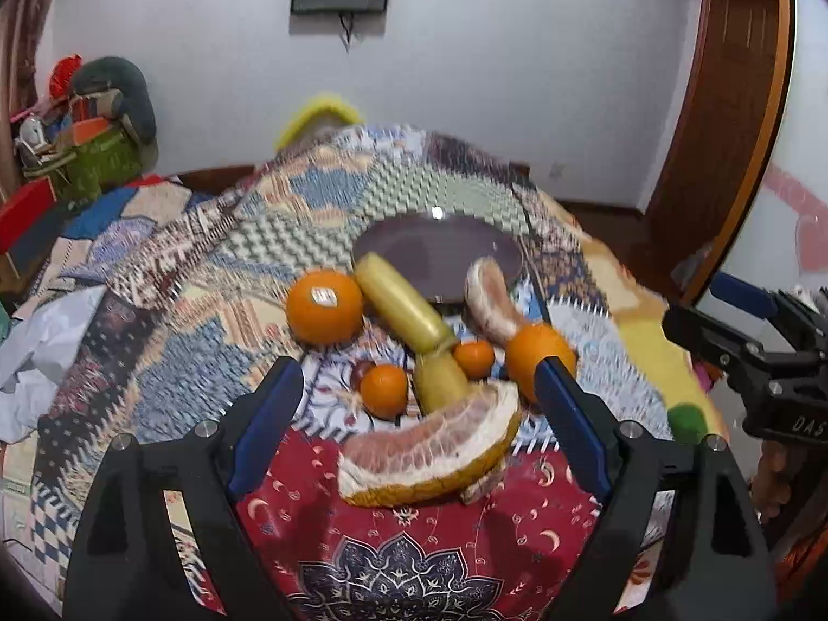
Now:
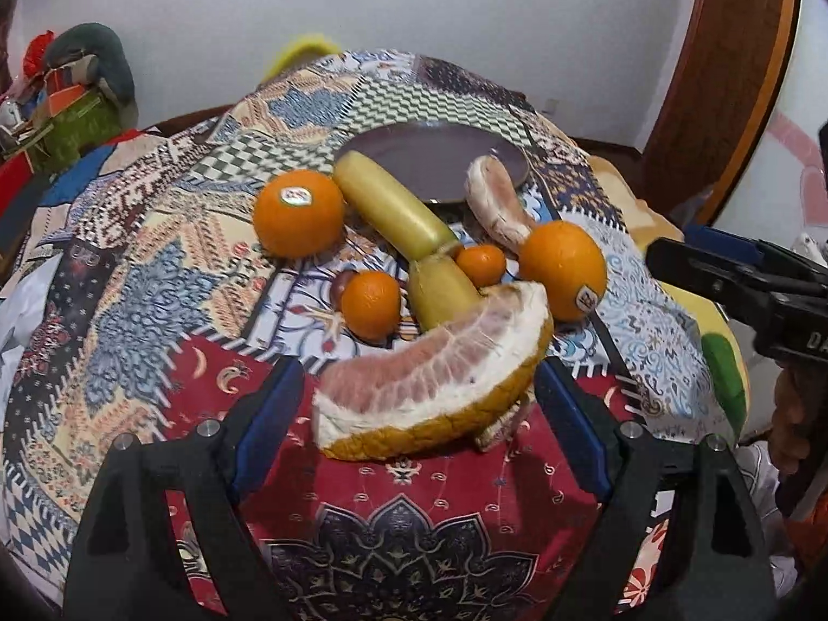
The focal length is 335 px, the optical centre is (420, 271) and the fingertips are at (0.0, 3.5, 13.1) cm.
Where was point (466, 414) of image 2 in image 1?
[452, 477]
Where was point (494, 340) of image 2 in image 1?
[475, 426]
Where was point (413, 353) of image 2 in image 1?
[416, 433]
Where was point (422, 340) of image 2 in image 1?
[423, 423]
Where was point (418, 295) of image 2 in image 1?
[422, 385]
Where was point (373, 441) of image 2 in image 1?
[385, 494]
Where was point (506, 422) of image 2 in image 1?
[483, 484]
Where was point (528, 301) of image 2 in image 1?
[502, 399]
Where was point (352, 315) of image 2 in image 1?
[369, 398]
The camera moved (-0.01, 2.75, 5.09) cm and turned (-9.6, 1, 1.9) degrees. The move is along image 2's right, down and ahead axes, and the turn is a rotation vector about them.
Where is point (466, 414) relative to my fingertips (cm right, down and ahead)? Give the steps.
In image 1: (452, 477)
Lens distortion: too large to triangulate
Depth ≈ 11.2 cm
Right of the camera ≈ 1.7 cm
Down from the camera ≈ 5.1 cm
Offset = (right, down, depth) - fingertips = (1.7, 5.1, 11.2) - (0.0, 3.5, 13.1) = (1.7, 1.6, -1.9) cm
Between the fingers? maybe
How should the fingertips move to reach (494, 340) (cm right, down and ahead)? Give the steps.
In image 1: (475, 426)
Lens distortion: too large to triangulate
Depth ≈ 12.5 cm
Right of the camera ≈ 2.9 cm
Down from the camera ≈ 2.7 cm
Offset = (right, down, depth) - fingertips = (2.9, 2.7, 12.5) - (0.0, 3.5, 13.1) = (2.9, -0.8, -0.6) cm
Between the fingers? maybe
